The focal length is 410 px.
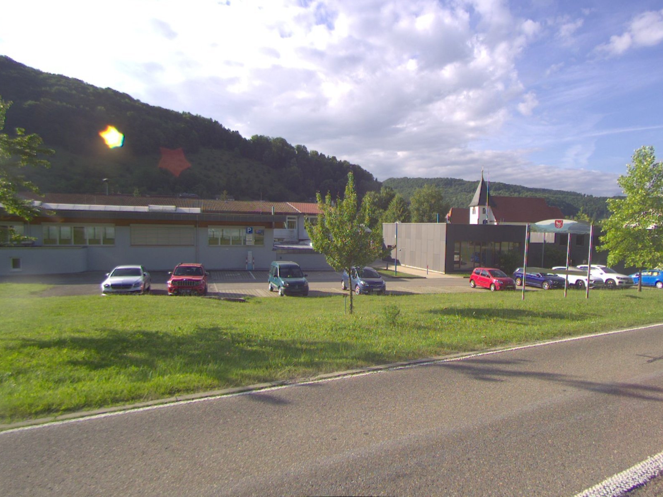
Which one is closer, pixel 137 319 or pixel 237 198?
pixel 137 319

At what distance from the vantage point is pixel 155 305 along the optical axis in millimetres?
13794

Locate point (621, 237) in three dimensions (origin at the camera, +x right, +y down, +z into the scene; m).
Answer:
(17.72, -0.65, 24.17)

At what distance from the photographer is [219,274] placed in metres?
32.6

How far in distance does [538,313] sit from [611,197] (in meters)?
16.9

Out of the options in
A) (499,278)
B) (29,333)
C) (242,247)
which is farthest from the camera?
(242,247)

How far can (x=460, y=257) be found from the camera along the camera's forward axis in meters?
42.3

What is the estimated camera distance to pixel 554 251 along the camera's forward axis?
42.6m

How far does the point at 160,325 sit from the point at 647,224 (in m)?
25.5

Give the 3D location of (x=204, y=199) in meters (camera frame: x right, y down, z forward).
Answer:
(-17.68, -6.55, 57.90)

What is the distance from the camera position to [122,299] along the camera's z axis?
15.0 m

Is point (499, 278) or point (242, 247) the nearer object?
point (499, 278)

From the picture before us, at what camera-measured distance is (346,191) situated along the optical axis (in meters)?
13.4

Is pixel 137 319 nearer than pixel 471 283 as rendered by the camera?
Yes

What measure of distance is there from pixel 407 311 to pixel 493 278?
1813 cm

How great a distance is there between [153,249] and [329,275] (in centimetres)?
1494

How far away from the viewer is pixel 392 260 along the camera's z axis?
51.6m

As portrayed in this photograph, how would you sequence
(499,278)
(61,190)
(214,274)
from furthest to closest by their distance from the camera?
(61,190) > (214,274) > (499,278)

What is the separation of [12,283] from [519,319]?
84.5ft

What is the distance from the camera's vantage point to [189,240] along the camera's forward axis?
3580cm

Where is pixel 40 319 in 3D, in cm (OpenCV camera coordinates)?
(-734, 174, 1064)

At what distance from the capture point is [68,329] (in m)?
9.13

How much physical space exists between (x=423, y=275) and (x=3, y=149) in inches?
1227
